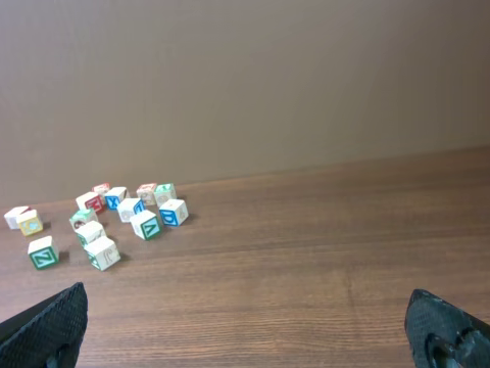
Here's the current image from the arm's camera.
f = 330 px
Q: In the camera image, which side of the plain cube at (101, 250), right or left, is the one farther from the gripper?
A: Left.
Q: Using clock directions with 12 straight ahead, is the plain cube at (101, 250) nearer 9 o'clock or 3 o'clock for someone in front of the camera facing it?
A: 3 o'clock.
